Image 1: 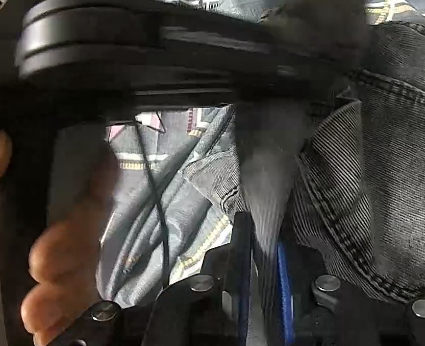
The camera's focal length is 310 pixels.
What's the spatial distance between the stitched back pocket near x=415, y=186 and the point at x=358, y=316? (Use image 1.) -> I get 84 mm.
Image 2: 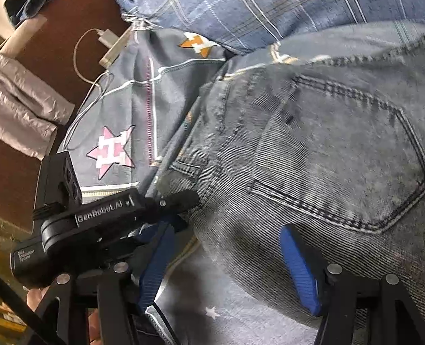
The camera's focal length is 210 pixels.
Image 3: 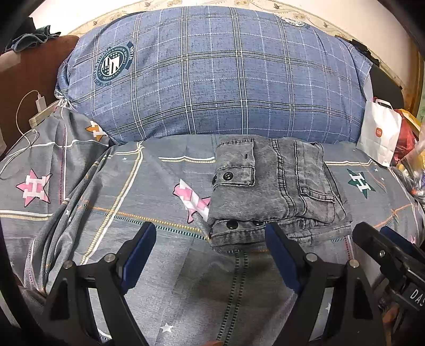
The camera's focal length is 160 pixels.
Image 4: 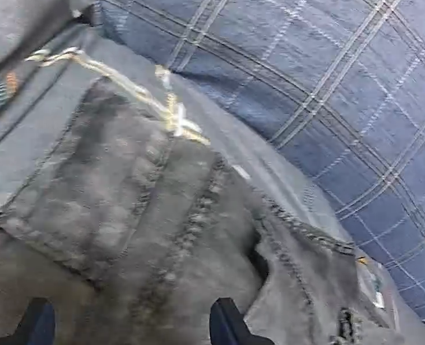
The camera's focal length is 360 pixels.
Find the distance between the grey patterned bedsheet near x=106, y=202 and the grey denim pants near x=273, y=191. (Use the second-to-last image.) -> It comes to 291 mm.
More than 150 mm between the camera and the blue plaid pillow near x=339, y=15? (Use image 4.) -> Yes
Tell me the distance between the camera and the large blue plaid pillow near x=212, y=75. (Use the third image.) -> About 385 mm from the camera.
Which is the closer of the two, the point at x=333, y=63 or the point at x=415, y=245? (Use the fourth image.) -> The closer one is the point at x=333, y=63.
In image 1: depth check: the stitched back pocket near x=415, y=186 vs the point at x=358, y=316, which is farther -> The stitched back pocket near x=415, y=186, it's more distant.
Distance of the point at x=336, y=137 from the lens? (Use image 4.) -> 426 mm or so.
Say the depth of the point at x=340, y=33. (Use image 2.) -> 207 mm or so.
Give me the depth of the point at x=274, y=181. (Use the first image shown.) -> Depth: 122 mm.
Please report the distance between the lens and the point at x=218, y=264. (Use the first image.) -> It's 99 mm away.
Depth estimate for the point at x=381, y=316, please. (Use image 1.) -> Somewhere near 69 mm.
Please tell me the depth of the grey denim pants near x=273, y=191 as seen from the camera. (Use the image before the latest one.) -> Around 209 mm.
